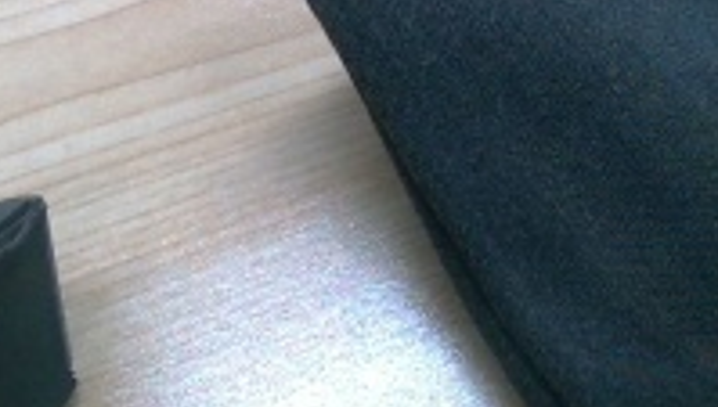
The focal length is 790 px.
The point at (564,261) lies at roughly 9.3 centimeters from the camera.
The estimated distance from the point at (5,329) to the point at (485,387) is 5.5 centimeters.
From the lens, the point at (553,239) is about 9.4 centimeters away.
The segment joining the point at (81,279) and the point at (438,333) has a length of 4.9 centimeters.
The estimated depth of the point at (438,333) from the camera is 10.2 centimeters.
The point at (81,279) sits 10.8 centimeters from the camera.
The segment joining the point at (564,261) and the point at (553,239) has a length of 0.3 centimeters.
